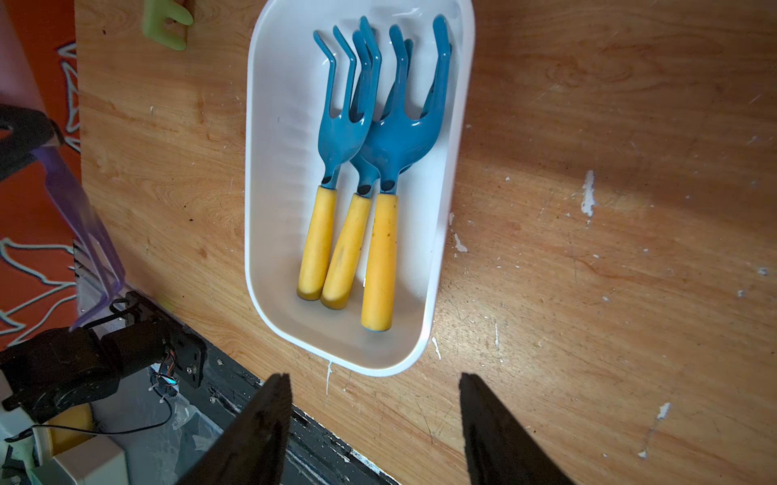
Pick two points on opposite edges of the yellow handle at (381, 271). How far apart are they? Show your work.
Physical span ≈ 9.9 cm
Edges: (375, 330), (389, 194)
Span in the image = sqrt((389 - 375)^2 + (330 - 194)^2) = 137 px
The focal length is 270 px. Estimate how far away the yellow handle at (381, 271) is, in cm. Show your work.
Distance = focal length * physical span / span in the image = 270 * 9.9 / 137 = 19.5 cm
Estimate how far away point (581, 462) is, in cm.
20.2
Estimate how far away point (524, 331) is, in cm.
20.8
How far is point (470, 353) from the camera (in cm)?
22.8
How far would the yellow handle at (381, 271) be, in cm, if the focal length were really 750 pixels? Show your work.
Distance = focal length * physical span / span in the image = 750 * 9.9 / 137 = 54.2 cm
